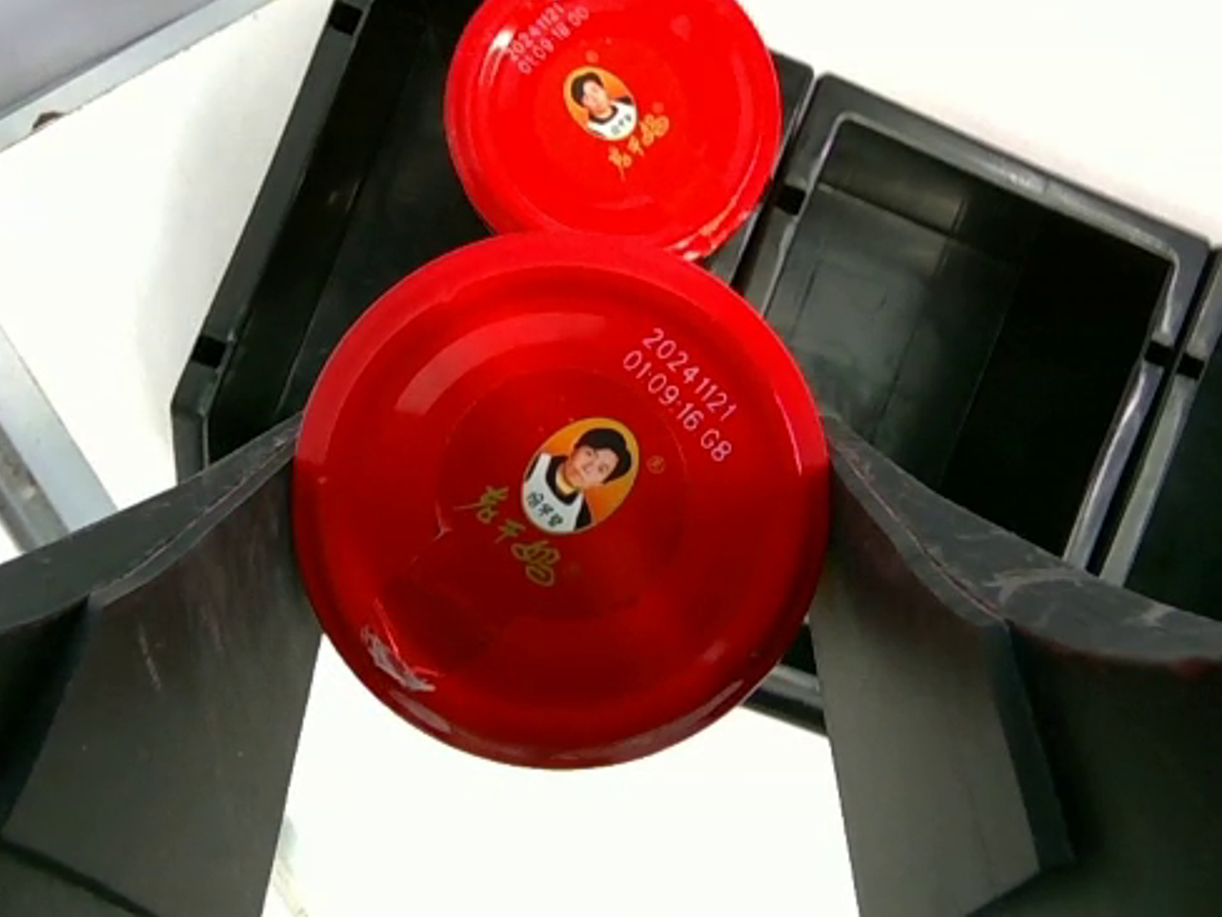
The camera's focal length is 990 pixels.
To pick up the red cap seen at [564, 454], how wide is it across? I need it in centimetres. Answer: 6.5 cm
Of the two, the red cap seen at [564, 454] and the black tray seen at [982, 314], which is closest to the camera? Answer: the red cap
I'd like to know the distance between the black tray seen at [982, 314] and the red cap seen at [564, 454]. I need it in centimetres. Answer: 25.3 cm
